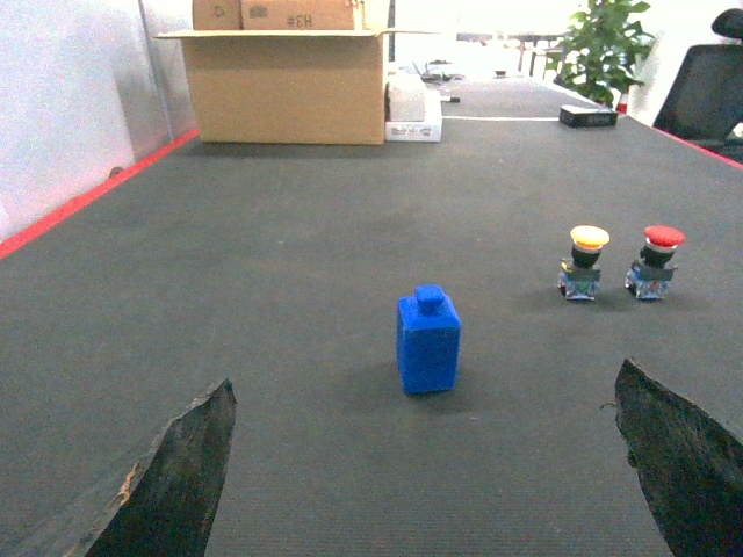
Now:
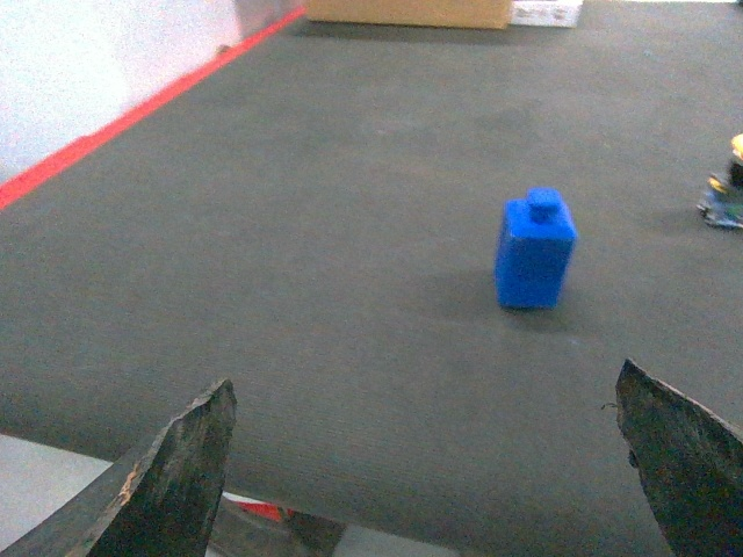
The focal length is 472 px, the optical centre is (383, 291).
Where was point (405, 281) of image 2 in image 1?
[316, 381]
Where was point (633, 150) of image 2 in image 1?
[500, 242]
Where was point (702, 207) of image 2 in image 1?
[560, 285]
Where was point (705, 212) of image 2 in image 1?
[563, 290]
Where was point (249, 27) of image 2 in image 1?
[142, 149]
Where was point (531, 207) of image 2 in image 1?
[419, 302]
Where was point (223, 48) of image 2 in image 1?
[116, 170]
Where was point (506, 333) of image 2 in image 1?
[414, 419]
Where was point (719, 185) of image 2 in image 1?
[567, 266]
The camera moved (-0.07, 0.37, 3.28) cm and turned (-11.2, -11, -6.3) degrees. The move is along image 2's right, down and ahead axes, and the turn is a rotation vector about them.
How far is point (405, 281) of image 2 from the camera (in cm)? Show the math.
Same point in image 1: (316, 381)
Lens distortion: small
Corrected for the turn = (316, 381) rotated by (11.2, 11, 6.3) degrees = (403, 284)
Shift in y = 284 - 281 = 3 px, too small to triangulate
Estimated depth ≈ 41.0 cm
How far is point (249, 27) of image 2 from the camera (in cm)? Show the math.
Same point in image 1: (142, 149)
Lens distortion: small
Corrected for the turn = (142, 149) rotated by (11.2, 11, 6.3) degrees = (254, 34)
Shift in y = 34 - 27 = 7 px, too small to triangulate
Estimated depth ≈ 103.6 cm
